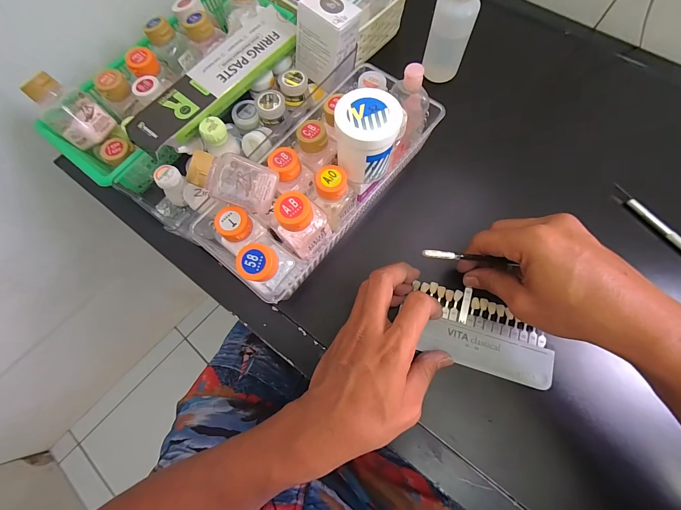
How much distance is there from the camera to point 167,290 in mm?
861

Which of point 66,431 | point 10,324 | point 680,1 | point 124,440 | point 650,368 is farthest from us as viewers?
point 124,440

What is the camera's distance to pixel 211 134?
0.300m

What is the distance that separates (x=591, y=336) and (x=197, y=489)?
12.87 inches

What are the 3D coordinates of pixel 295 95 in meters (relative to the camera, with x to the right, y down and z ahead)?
(-0.051, -0.179, 0.342)

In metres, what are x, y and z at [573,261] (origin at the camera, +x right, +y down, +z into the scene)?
(0.163, 0.004, 0.213)

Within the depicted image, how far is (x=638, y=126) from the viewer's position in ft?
1.400

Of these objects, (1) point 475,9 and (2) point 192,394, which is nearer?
(1) point 475,9

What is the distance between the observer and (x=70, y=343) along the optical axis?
2.125 feet

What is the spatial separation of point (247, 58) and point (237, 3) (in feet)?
0.361

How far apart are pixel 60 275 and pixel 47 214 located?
0.402 feet

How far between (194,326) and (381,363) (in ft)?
2.923

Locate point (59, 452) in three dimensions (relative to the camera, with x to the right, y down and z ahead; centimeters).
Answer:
(-74.6, 52.5, 80.9)

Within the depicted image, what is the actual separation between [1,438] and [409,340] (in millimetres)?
920

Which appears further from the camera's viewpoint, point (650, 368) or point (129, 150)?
point (129, 150)

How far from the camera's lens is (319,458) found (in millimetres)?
226

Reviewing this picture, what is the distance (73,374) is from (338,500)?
71.3 cm

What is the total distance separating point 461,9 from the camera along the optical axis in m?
0.327

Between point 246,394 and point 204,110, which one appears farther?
point 246,394

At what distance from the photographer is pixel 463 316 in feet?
1.005

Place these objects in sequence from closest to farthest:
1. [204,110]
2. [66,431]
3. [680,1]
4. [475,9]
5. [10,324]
[204,110]
[475,9]
[680,1]
[10,324]
[66,431]

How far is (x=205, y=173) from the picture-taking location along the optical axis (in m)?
0.251

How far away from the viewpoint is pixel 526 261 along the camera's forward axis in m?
0.232
